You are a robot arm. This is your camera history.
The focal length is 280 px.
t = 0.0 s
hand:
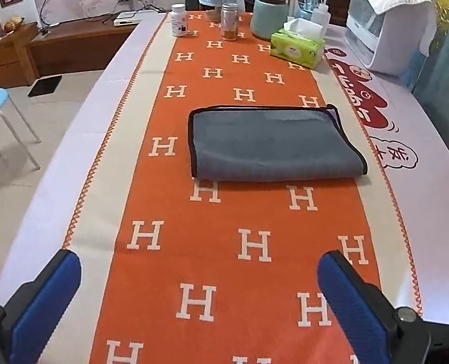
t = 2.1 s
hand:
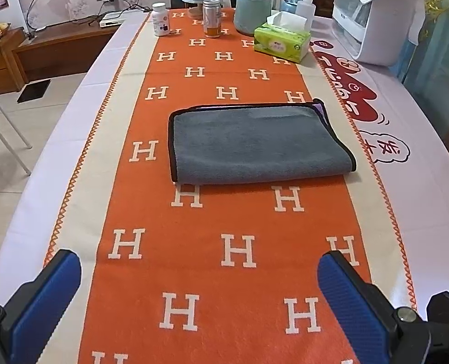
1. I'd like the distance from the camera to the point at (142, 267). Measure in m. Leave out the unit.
0.341
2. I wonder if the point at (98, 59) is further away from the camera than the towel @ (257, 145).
Yes.
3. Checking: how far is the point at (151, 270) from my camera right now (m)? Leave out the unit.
0.339
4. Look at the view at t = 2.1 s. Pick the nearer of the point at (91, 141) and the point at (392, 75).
point at (91, 141)
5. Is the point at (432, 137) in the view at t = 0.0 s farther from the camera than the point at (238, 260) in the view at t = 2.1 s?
Yes.
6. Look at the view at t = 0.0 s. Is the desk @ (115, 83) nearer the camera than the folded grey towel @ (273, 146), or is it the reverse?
folded grey towel
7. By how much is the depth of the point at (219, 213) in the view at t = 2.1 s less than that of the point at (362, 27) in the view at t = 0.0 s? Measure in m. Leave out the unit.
0.289
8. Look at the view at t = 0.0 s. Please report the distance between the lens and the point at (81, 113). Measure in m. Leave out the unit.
0.535
